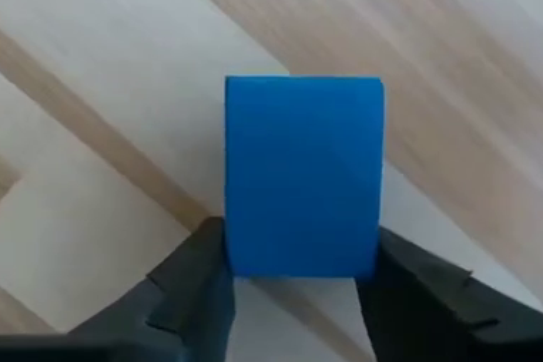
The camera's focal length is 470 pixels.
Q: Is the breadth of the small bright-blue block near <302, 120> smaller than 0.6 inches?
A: no
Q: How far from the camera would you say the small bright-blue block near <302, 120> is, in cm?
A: It's about 8.1 centimetres away.
